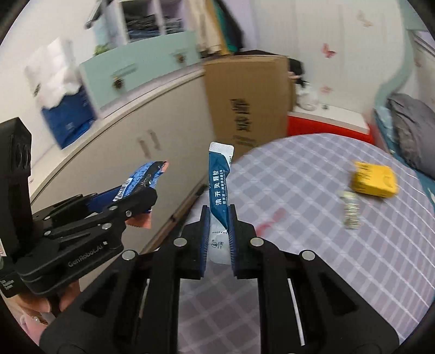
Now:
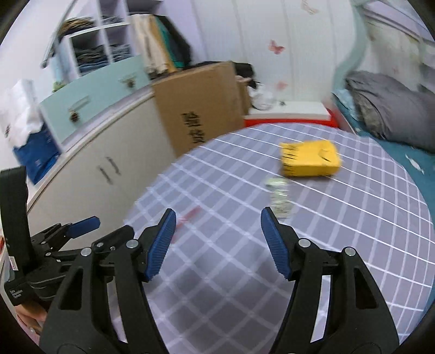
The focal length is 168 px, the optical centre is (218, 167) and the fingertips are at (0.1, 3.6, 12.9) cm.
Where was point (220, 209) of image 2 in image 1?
[304, 213]
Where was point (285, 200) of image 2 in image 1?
[354, 213]
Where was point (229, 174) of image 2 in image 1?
[307, 180]
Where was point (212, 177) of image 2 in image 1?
[291, 179]
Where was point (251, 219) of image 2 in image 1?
[329, 226]
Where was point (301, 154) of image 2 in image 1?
[373, 176]
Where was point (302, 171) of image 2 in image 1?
[370, 190]
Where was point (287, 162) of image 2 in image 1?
[363, 181]
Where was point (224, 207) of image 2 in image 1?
[307, 212]
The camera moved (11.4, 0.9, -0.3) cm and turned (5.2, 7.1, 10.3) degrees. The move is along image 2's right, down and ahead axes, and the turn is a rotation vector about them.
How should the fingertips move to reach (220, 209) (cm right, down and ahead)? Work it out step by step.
Same point in image 1: (304, 213)
Lens distortion: too large to triangulate
Estimated depth ≈ 24.3 cm
Right of the camera = (x − centre x) × depth ÷ focal length = (220 − 218) × 24.3 ÷ 168 = 0.3 cm
Down from the camera = (y − centre y) × depth ÷ focal length = (209 − 167) × 24.3 ÷ 168 = 6.1 cm
From the fingertips = (right, down, depth) − fingertips = (0.3, 6.1, 24.3) − (0.1, 3.6, 12.9) = (0.2, 2.5, 11.4) cm
Would closing now pinch that exact spot? no
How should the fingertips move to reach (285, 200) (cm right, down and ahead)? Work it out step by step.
Same point in image 1: (354, 213)
Lens distortion: too large to triangulate
Estimated depth ≈ 22.7 cm
Right of the camera ≈ 9.7 cm
Down from the camera ≈ 4.8 cm
From the fingertips = (right, down, depth) − fingertips = (9.7, 4.8, 22.7) − (0.1, 3.6, 12.9) = (9.6, 1.2, 9.8) cm
Would closing now pinch that exact spot? no
